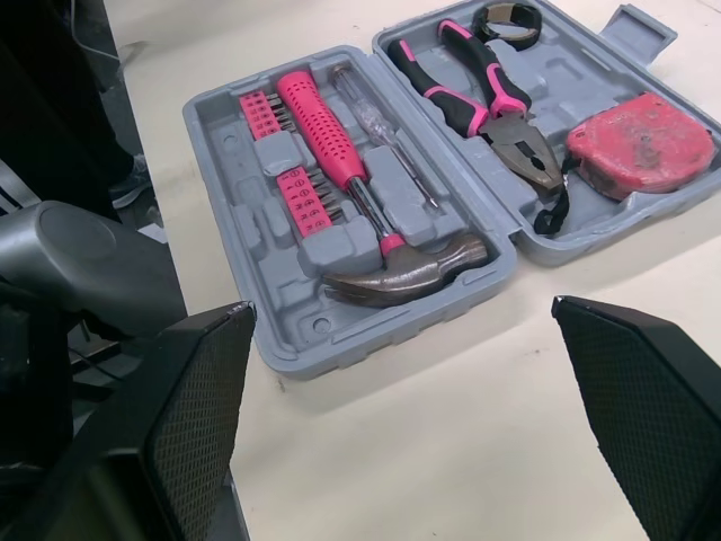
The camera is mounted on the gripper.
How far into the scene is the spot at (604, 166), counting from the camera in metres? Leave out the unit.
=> 0.215
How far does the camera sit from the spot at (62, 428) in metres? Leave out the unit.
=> 0.270
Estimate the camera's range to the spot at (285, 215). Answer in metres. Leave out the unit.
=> 0.231
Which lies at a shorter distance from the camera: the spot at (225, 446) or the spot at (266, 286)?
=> spot at (225, 446)
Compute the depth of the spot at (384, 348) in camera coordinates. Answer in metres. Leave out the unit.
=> 0.199
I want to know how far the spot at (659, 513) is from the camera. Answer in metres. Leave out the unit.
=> 0.068
